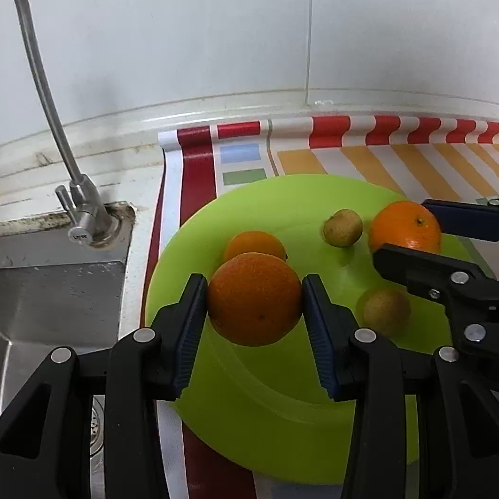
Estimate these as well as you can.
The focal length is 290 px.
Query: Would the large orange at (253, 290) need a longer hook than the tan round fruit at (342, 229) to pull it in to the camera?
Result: No.
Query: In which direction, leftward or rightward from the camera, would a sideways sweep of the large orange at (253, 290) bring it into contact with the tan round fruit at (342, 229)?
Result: Rightward.
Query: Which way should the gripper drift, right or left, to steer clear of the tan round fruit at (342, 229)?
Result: Left.
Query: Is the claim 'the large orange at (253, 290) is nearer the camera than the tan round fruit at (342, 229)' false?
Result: No.
